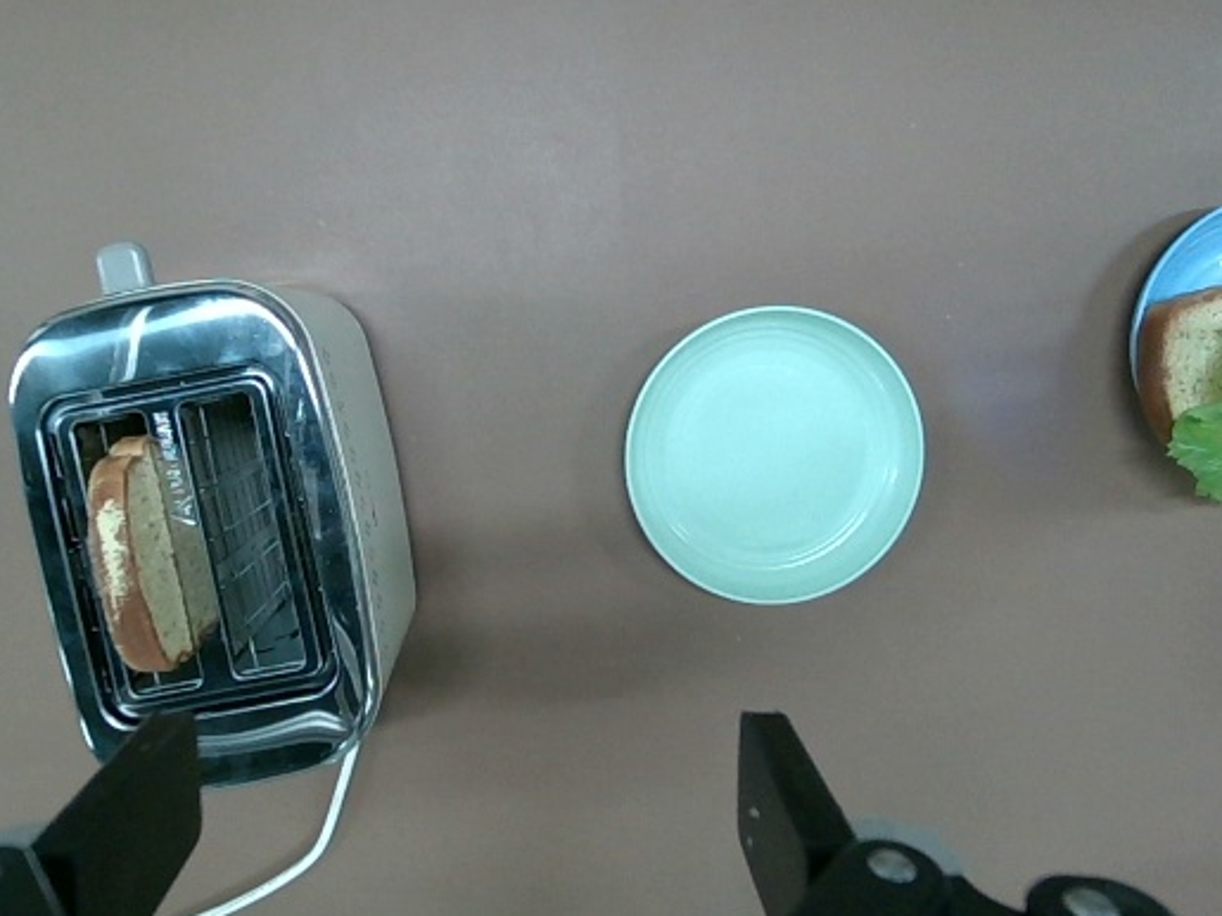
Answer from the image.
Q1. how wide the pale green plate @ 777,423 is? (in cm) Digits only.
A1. 19.7

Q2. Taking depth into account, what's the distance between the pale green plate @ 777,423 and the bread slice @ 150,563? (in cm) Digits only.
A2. 39.9

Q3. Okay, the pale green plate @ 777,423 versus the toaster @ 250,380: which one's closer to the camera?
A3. toaster

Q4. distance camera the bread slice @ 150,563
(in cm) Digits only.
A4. 40.7

